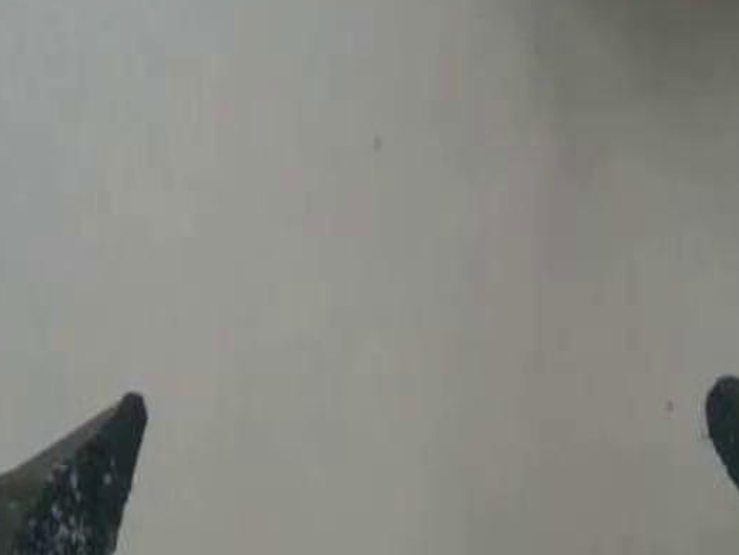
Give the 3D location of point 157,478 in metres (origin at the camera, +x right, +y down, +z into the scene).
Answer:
(-0.151, 0.108, 0.493)

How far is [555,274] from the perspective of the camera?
17.55 inches

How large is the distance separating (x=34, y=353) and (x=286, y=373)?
6.47 inches

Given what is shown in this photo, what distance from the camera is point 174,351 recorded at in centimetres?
45.9

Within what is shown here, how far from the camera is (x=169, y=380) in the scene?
465mm

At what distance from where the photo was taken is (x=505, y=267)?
444 mm

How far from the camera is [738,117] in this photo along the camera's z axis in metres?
0.416

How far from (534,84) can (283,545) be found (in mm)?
301

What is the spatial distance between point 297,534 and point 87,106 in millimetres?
264

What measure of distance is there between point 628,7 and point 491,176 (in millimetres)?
102

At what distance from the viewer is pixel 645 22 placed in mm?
400

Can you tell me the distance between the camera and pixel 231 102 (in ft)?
1.334

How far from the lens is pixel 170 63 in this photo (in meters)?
0.397

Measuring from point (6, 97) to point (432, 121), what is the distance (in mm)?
245

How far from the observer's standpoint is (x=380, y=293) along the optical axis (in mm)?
449

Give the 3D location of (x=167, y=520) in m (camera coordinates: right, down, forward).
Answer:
(-0.148, 0.134, 0.504)

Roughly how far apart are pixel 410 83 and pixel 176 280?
17.2cm

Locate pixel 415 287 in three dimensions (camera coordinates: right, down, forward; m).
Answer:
(0.031, 0.005, 0.448)
